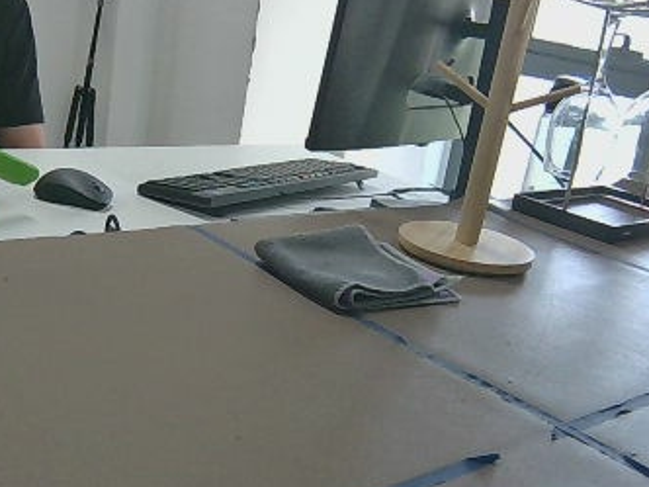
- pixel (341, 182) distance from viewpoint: 151.7 centimetres
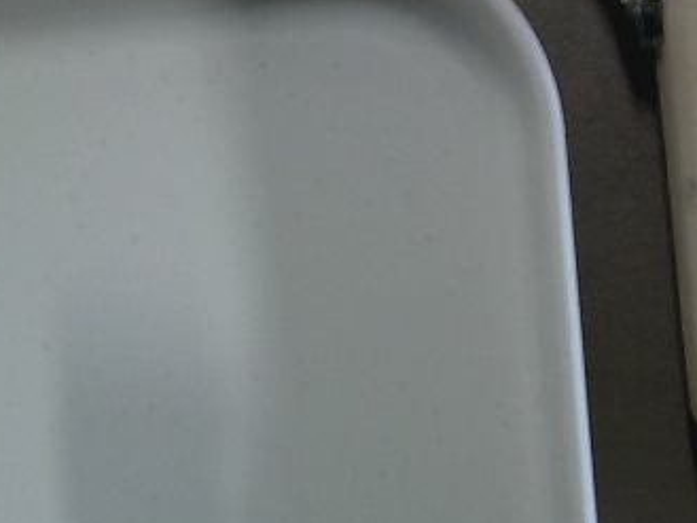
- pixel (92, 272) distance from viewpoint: 16.3 centimetres
